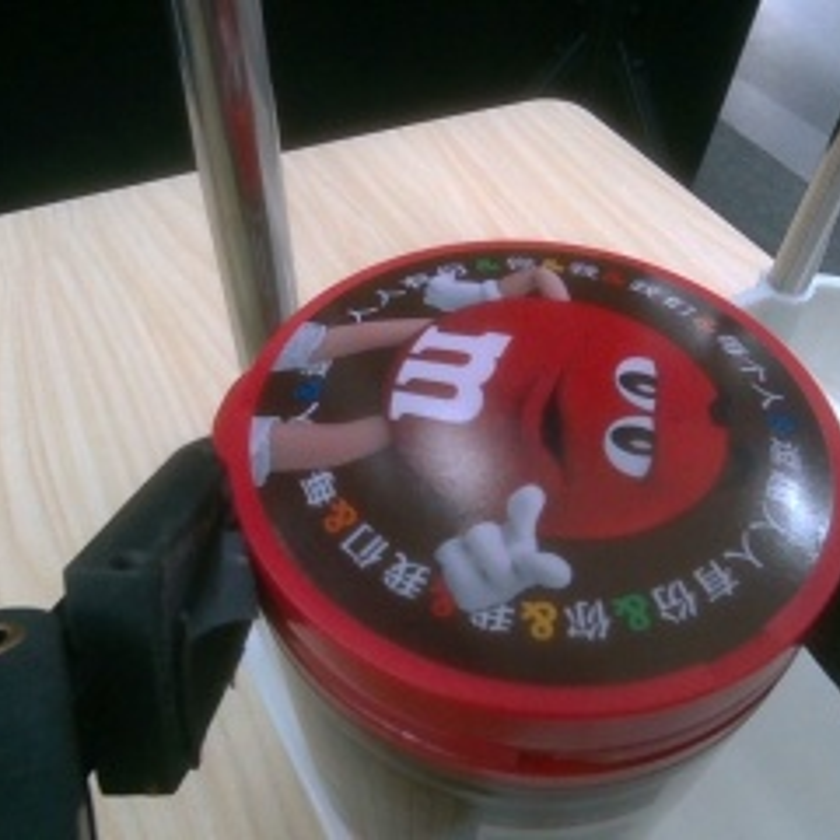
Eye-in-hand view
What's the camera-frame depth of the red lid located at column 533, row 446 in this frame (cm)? 8.0 cm from the camera.
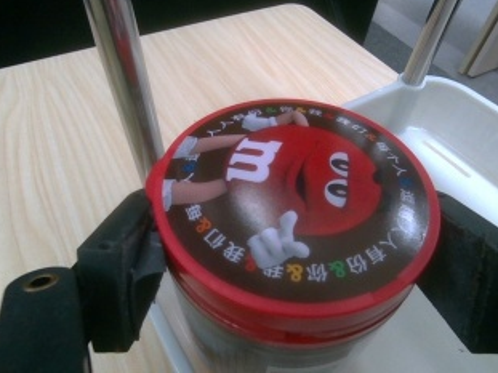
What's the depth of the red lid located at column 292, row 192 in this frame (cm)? 8.0 cm from the camera.
